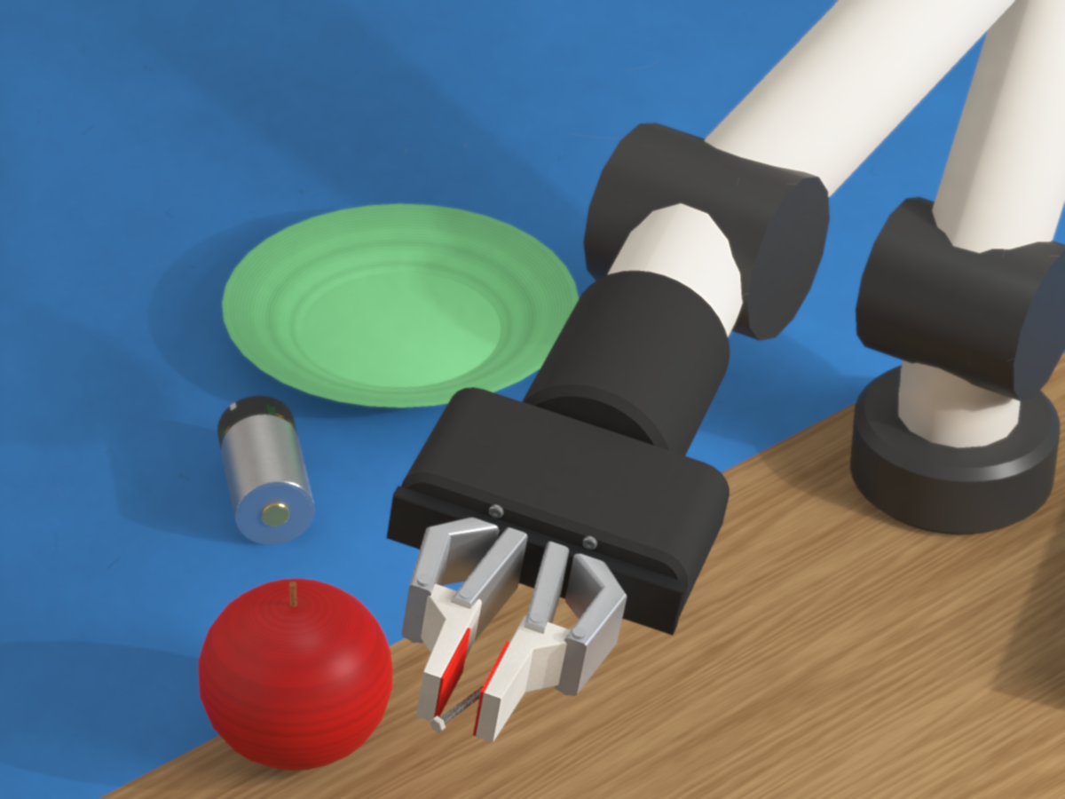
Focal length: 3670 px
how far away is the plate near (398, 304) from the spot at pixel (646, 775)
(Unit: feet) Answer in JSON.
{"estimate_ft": 1}
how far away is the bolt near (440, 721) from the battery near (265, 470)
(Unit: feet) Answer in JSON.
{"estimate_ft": 1}
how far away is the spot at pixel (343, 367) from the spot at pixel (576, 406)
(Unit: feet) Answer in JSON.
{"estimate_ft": 1}
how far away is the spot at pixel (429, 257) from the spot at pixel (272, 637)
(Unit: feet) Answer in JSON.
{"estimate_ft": 1}
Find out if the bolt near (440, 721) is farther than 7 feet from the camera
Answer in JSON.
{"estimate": false}
